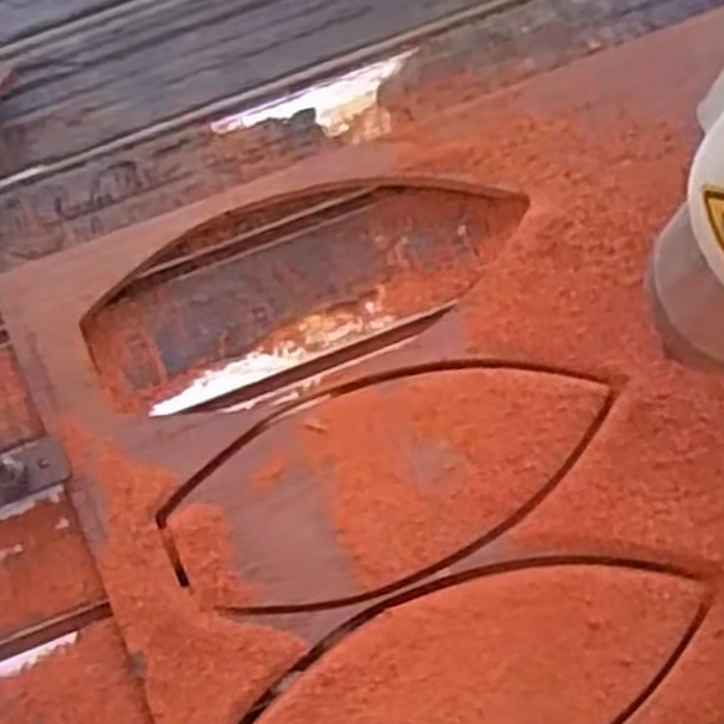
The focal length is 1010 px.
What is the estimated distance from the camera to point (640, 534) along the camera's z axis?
0.638 metres

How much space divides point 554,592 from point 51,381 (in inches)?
13.76

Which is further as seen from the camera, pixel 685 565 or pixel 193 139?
pixel 193 139

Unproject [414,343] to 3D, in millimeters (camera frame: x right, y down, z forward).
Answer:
(34, -10, 684)

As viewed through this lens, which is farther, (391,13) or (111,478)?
(391,13)

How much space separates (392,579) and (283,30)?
410 millimetres

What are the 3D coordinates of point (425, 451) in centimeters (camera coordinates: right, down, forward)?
(4.0, 5.9, 65.2)

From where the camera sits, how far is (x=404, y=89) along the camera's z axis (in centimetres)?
75.3

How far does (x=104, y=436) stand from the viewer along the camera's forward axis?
643mm

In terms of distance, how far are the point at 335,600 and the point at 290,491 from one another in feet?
0.249

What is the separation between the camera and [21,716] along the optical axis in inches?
23.22

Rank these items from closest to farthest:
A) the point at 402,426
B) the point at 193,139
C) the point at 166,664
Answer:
the point at 166,664
the point at 402,426
the point at 193,139

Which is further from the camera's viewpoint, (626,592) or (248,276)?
(248,276)

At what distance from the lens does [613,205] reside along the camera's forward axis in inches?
28.29

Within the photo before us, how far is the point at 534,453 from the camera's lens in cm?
65.8

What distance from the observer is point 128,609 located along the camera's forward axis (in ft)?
2.000

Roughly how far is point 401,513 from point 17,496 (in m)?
0.246

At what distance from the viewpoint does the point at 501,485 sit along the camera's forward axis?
0.648 metres

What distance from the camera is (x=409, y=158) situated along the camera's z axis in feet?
2.365

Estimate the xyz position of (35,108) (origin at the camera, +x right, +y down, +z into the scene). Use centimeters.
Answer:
(-23.2, -17.7, 73.4)

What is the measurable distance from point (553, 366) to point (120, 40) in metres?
0.392

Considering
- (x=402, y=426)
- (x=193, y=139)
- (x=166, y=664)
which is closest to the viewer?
(x=166, y=664)

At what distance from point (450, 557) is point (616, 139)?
313 mm
